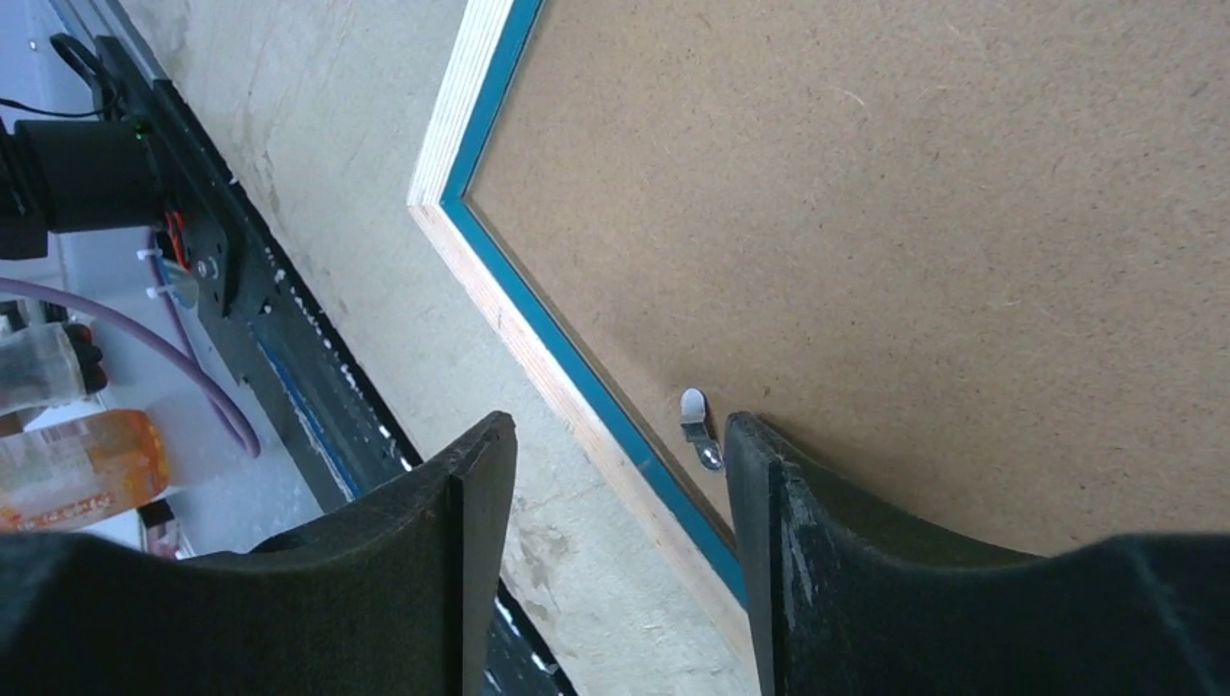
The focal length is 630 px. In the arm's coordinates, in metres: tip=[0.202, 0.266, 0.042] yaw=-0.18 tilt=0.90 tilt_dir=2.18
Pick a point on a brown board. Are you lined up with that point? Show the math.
Brown board: pixel (856, 213)
Spot straight below the gripper: (674, 398)
Gap right in the image ≈ 0.044 m
Gap up in the image ≈ 0.050 m
Image right, in the arm's axes = (cos(yaw), sin(yaw)) = (cos(-0.18), sin(-0.18)) = (0.984, -0.179)
Image up, in the arm's axes = (-sin(yaw), cos(yaw)) = (0.179, 0.984)
Move = gap right × image right + gap up × image up = 0.044 × (0.984, -0.179) + 0.050 × (0.179, 0.984) = (0.052, 0.041) m
Target = tip + move = (0.202, 0.266) + (0.052, 0.041) = (0.254, 0.307) m
Length of the move = √(0.052² + 0.041²) = 0.066 m
Lined up (within 0.02 m)? 0.066 ≥ 0.02, so no
